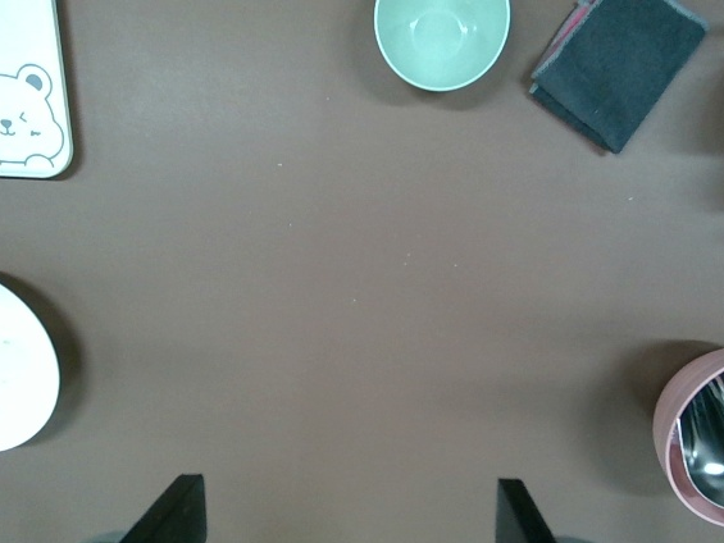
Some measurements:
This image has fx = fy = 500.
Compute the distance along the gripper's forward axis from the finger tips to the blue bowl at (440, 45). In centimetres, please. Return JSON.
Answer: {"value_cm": 34.2}
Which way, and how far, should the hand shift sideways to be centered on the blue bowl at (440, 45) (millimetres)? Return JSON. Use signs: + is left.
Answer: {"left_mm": -64}
